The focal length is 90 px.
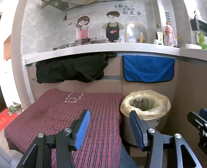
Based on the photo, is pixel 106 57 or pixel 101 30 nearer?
pixel 106 57

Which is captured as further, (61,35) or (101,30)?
(61,35)

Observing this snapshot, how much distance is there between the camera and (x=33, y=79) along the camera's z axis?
763 millimetres

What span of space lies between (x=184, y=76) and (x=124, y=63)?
41.2 centimetres

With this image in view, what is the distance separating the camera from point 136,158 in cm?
42.0

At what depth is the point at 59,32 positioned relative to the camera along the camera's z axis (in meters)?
1.121

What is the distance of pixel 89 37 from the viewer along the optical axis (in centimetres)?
109.2

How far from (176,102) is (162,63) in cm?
31.1

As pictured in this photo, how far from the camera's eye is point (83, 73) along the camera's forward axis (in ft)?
1.905

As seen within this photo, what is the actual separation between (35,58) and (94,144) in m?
0.805

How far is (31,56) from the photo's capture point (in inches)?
30.27

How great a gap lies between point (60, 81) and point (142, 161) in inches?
32.24

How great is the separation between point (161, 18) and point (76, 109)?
115.7cm

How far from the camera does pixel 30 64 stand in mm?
717

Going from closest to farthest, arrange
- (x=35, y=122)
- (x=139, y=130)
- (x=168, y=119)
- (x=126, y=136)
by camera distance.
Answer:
1. (x=139, y=130)
2. (x=35, y=122)
3. (x=126, y=136)
4. (x=168, y=119)

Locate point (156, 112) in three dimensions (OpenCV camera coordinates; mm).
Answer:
(256, 136, 389)

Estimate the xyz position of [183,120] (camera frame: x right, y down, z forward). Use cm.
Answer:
(51.2, 23.4, 41.3)

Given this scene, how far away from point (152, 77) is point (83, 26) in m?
1.055

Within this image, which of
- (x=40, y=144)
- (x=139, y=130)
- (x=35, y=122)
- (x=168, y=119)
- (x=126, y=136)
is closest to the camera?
(x=40, y=144)

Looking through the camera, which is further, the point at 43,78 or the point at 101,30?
the point at 101,30

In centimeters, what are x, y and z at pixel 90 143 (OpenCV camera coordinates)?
(-4.6, 20.1, 27.1)

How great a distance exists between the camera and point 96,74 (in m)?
0.580

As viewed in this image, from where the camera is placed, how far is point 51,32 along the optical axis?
1.045 metres
